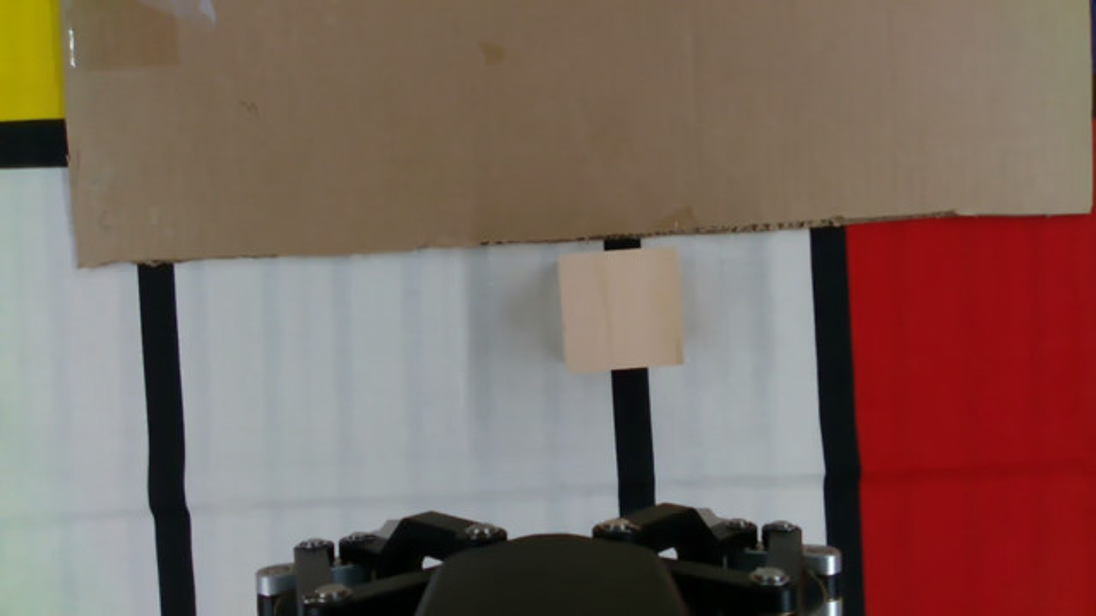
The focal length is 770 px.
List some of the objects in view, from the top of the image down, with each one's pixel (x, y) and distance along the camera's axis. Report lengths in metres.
1. brown cardboard sheet: [199, 129], 0.435 m
2. wooden block: [622, 310], 0.391 m

